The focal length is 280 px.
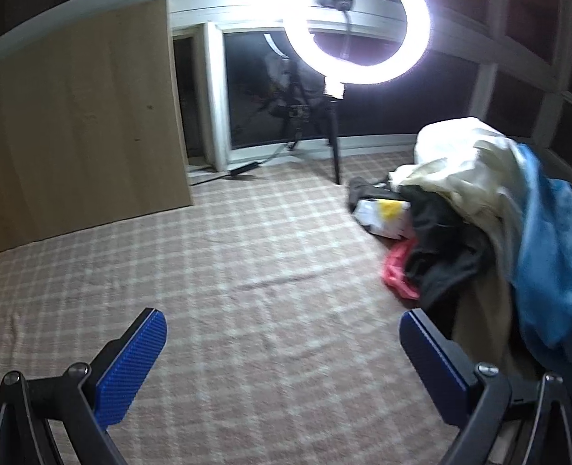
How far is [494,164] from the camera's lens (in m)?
0.287

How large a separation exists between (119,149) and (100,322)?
12.07 inches

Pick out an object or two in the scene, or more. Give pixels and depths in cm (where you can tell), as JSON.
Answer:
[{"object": "checked blanket", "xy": [263, 299], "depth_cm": 38.9}, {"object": "lit ring light", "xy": [356, 19]}]

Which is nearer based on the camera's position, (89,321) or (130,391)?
(130,391)

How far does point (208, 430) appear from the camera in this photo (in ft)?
0.819

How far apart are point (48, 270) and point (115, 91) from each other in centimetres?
36.1

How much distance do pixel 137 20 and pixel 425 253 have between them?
1.977 ft

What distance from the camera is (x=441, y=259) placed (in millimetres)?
332

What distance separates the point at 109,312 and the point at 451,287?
47.7 cm

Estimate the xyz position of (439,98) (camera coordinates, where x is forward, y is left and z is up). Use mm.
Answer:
(739, -502, 436)

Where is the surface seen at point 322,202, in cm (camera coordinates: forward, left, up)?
(55.9, -7.4, 6.1)

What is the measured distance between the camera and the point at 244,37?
1.617ft

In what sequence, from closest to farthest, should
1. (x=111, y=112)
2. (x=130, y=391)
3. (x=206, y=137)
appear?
1. (x=130, y=391)
2. (x=111, y=112)
3. (x=206, y=137)

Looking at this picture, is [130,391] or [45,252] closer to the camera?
[130,391]

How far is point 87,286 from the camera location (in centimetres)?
38.1

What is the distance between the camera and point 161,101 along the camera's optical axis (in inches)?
16.66

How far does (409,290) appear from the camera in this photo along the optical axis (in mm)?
383

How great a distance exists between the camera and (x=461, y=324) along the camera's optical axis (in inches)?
11.84
